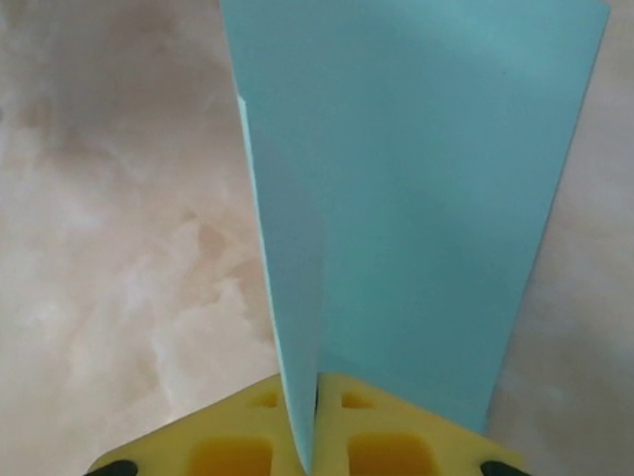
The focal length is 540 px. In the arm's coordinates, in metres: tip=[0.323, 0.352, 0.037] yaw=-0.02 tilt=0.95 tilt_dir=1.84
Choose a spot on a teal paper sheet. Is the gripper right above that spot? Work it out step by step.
Teal paper sheet: pixel (411, 77)
Going straight down, the gripper lands at: (357, 411)
Error right in the image ≈ 0.019 m
Error up in the image ≈ 0.077 m
Image right, in the arm's axes = (cos(yaw), sin(yaw)) = (cos(-0.02), sin(-0.02)) = (1.000, -0.020)
Image up, in the arm's axes = (-sin(yaw), cos(yaw)) = (0.020, 1.000)
Move = error right × image right + error up × image up = 0.019 × (1.000, -0.020) + 0.077 × (0.020, 1.000) = (0.021, 0.077) m
Goal = tip + move = (0.323, 0.352) + (0.021, 0.077) = (0.344, 0.429) m
Length of the move = √(0.021² + 0.077²) = 0.080 m
Lined up (within 0.02 m)? 0.080 ≥ 0.02, so no
